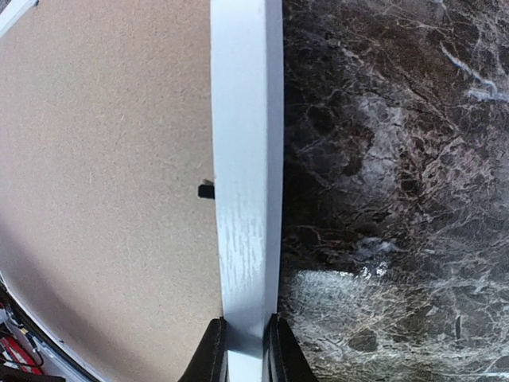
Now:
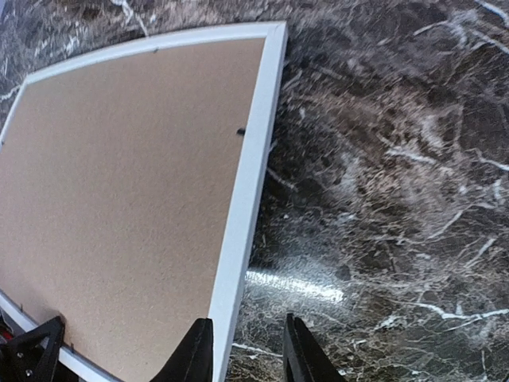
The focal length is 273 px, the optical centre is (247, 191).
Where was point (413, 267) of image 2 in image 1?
[491, 327]
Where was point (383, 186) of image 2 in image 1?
[461, 176]
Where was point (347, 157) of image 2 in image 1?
[373, 106]
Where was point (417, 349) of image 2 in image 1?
out of view
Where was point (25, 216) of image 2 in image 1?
out of view
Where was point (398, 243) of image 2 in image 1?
[476, 291]
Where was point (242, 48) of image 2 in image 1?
out of view
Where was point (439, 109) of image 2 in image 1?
out of view
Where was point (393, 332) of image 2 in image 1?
out of view
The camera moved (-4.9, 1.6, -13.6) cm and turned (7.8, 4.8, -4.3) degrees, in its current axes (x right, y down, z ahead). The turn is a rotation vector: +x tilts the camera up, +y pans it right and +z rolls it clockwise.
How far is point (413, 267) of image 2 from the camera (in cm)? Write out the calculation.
Same point in image 1: (491, 327)
Lens distortion: too large to triangulate
Depth by eye ≈ 22.1 cm
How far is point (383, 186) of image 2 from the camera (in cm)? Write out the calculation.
Same point in image 1: (461, 176)
Lens distortion: too large to triangulate
Depth by eye ≈ 22.1 cm
